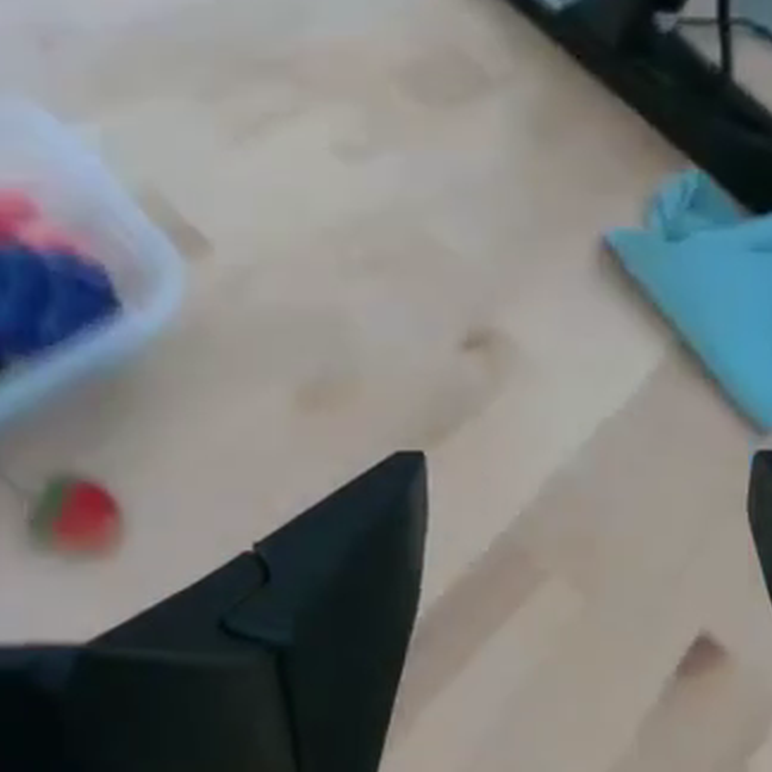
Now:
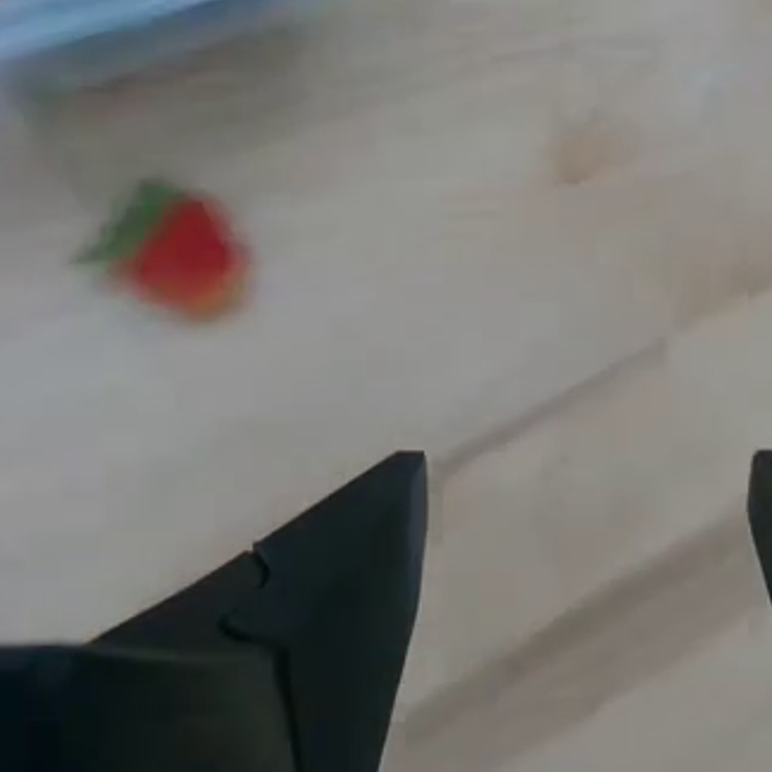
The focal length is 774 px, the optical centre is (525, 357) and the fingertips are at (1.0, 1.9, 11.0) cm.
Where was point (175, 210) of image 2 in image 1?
[74, 489]
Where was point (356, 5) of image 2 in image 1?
[167, 344]
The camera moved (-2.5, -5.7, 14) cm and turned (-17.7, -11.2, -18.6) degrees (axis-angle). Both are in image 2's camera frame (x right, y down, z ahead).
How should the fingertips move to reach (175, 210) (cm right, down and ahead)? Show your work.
In image 1: (74, 489)
Lens distortion: small
Corrected for the turn = (74, 489) rotated by (17.7, 11.2, 18.6) degrees = (270, 132)
Parallax in x = 270 - 175 = 95 px
Pixels from centre = 270 - 525 = -255 px
Depth = (focal length * move right - pixels from centre * move ahead) / parallax = (774 * (-2.5) - (-255) * 14) / 95 = (-1935 - (-3570)) / 95 = 1635 / 95 = 17.2 cm
Right of the camera = (x - centre x) * depth / focal length = (175 - 525) * 17.2 / 774 = -7.8 cm
Down from the camera = (y - centre y) * depth / focal length = (210 - 357) * 17.2 / 774 = -3.3 cm
Offset = (right, down, depth) - fingertips = (-7.8, -3.3, 17.2) - (1.0, 1.9, 11.0) = (-8.8, -5.2, 6.2) cm
Would the fingertips close on that exact spot? no
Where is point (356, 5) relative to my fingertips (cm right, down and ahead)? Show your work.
In image 1: (167, 344)
Lens distortion: small, but the parallax is too slight for a reliable depth
Depth: about 19.7 cm
Right of the camera = (x - centre x) * depth / focal length = (356 - 525) * 19.7 / 774 = -4.3 cm
Down from the camera = (y - centre y) * depth / focal length = (5 - 357) * 19.7 / 774 = -9.0 cm
Offset = (right, down, depth) - fingertips = (-4.3, -9.0, 19.7) - (1.0, 1.9, 11.0) = (-5.3, -10.9, 8.7) cm
Would the fingertips close on that exact spot? no
